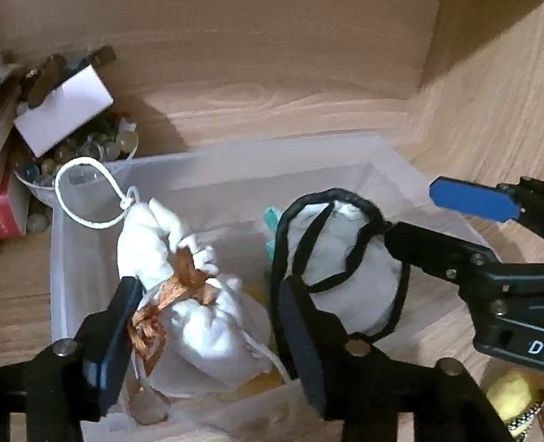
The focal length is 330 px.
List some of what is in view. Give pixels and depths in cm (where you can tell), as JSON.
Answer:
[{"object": "clear plastic bin", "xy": [212, 171]}, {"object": "white cloth pouch", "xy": [207, 321], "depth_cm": 10.7}]

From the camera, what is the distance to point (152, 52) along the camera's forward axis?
0.841 feet

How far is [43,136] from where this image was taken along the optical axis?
186mm

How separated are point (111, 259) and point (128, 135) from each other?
0.327 feet

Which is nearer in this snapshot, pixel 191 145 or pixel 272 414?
pixel 272 414

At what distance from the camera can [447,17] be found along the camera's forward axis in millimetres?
350

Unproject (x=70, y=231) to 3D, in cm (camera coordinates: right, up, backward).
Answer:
(-10.0, -0.6, -14.2)

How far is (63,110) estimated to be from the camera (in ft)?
0.612

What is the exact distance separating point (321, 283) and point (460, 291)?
0.271ft

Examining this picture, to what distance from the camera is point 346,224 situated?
0.661ft

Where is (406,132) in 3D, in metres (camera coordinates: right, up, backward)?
(0.218, 0.133, -0.479)

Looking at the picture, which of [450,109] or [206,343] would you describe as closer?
[206,343]

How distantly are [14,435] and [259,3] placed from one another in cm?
39.4

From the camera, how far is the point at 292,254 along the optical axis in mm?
193

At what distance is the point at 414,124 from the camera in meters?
0.469

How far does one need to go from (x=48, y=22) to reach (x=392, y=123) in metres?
0.464

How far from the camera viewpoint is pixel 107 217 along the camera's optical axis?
0.207 meters

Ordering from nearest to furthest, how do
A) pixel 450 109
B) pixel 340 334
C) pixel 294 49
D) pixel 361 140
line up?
pixel 340 334 → pixel 361 140 → pixel 294 49 → pixel 450 109
